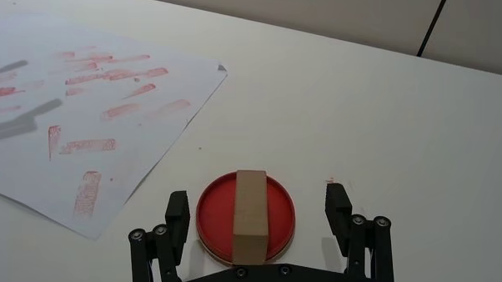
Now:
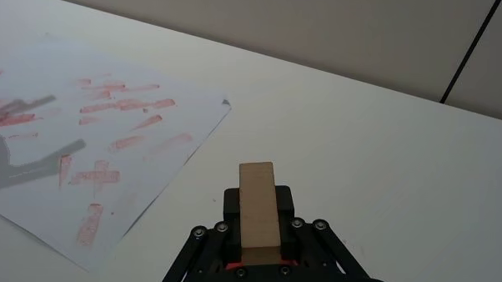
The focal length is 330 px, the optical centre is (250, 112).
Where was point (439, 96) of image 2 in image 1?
[416, 49]
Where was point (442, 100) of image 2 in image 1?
[419, 53]
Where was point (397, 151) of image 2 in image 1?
[377, 97]
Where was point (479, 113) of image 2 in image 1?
[452, 63]
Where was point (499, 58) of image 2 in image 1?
[468, 5]
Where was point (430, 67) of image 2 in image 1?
[405, 20]
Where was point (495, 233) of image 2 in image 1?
[471, 162]
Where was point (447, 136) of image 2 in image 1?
[423, 82]
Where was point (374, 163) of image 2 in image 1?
[356, 108]
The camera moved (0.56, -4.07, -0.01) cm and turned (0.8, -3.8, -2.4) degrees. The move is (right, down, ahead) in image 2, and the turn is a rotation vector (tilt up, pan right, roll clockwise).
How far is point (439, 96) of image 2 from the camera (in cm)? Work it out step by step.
Match in image 1: (416, 49)
Lens distortion: small
Corrected for the turn = (416, 49) rotated by (-0.8, 3.8, 2.4) degrees = (446, 59)
Parallax in y = 59 - 96 = -37 px
Pixels from centre = 59 - 112 = -53 px
Depth = (focal length · move down - pixels from centre · move ahead) / parallax = (330 · (-4.07) - (-53) · (-0.01)) / (-37) = (-1343.1 - 0.53) / (-37) = -1343.63 / (-37) = 36.3 cm
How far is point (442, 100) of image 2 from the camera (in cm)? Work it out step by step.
Match in image 1: (419, 53)
Lens distortion: small
Corrected for the turn = (419, 53) rotated by (-0.8, 3.8, 2.4) degrees = (450, 63)
Parallax in y = 63 - 100 = -37 px
Pixels from centre = 63 - 112 = -49 px
Depth = (focal length · move down - pixels from centre · move ahead) / parallax = (330 · (-4.07) - (-49) · (-0.01)) / (-37) = (-1343.1 - 0.49) / (-37) = -1343.59 / (-37) = 36.3 cm
